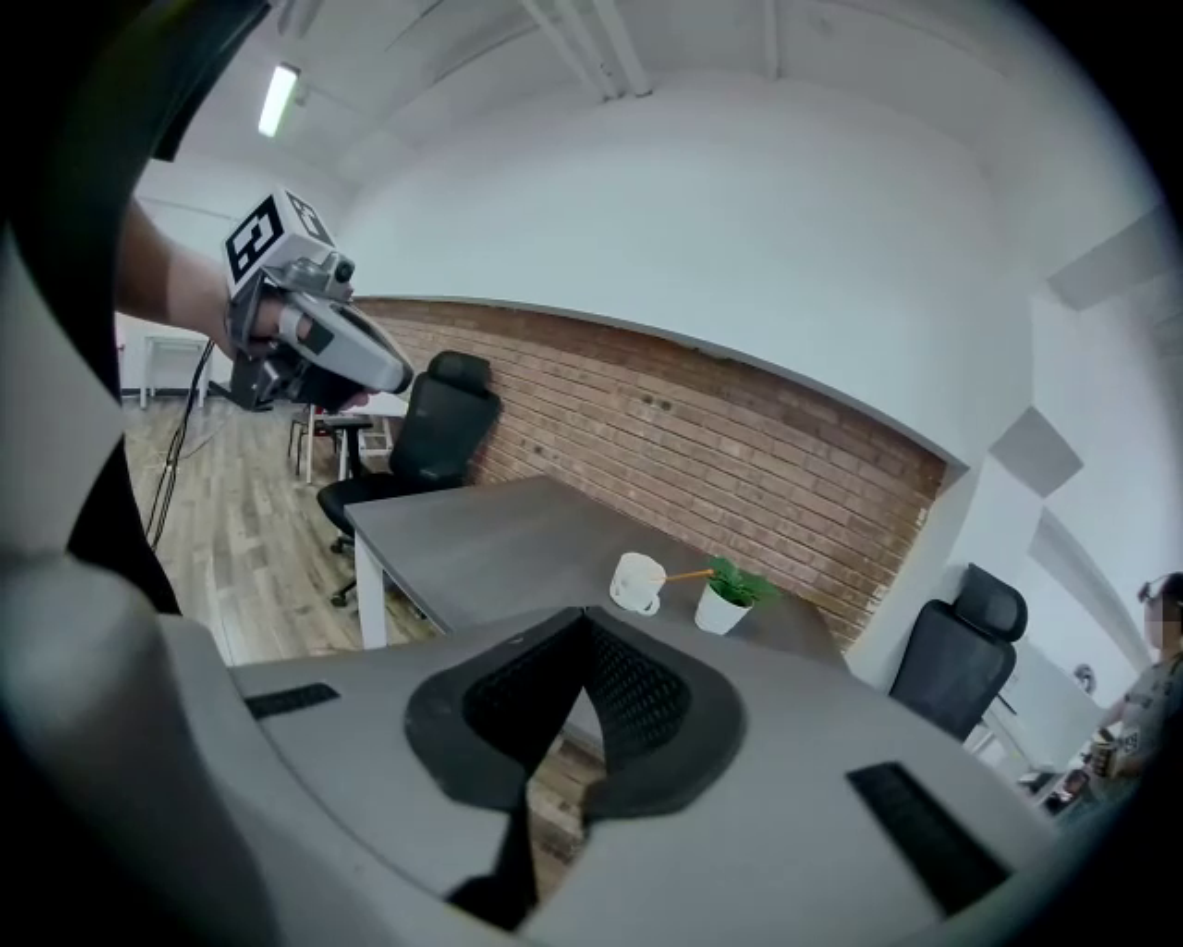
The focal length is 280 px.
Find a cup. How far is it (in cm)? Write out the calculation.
Location: (638, 578)
Edges: (615, 576), (659, 589)
Apparent span = sqrt((659 - 615)^2 + (589 - 576)^2) = 46 px
Actual span: about 9.1 cm
Distance from the camera = focal length * actual span / apparent span = 280 * 9.1 / 46 = 55.4 cm
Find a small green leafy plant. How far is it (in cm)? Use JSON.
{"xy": [736, 587], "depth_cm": 51.3}
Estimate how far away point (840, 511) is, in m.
0.77
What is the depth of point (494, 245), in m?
1.11
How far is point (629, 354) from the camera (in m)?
1.03
